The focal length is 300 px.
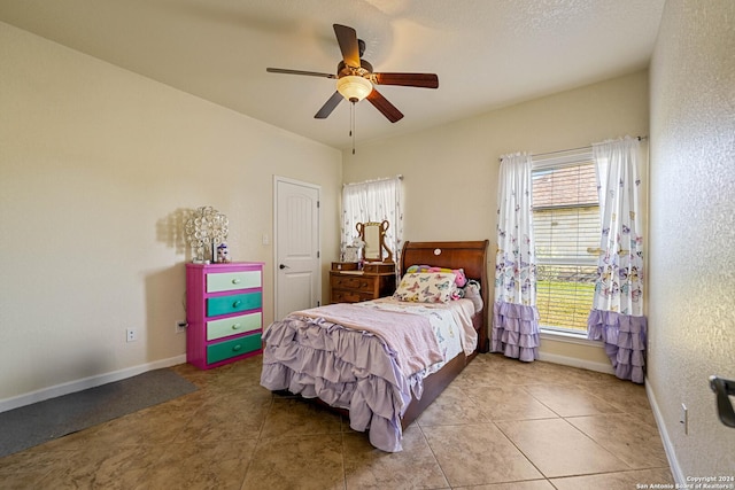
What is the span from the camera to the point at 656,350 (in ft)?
6.91

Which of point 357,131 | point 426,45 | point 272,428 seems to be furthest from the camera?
point 357,131

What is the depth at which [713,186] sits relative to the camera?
3.50 ft

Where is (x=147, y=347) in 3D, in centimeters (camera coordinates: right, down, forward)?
(-206, 96, 282)

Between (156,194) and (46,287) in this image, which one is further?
(156,194)

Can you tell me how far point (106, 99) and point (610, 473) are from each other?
4334mm

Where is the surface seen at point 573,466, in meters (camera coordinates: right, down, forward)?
(1.08, 1.16, 1.58)

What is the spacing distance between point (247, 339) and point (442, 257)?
2388 millimetres

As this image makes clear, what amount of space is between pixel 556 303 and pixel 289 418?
2.73 m

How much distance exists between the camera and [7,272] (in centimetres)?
214

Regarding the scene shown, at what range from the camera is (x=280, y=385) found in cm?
230

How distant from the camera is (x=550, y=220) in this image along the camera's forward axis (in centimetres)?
309

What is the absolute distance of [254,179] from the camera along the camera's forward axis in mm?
3660

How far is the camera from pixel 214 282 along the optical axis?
2.91 metres

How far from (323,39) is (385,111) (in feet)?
2.24

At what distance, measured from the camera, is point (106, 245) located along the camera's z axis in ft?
8.43

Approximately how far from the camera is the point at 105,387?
2486 mm

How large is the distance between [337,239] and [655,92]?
376 centimetres

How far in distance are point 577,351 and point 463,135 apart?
2.58m

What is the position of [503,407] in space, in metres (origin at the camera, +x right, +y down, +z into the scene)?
(0.98, 1.18, 2.17)

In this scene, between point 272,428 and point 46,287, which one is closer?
point 272,428

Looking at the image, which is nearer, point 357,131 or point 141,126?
point 141,126

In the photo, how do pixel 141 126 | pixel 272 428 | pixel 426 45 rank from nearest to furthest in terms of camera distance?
pixel 272 428
pixel 426 45
pixel 141 126
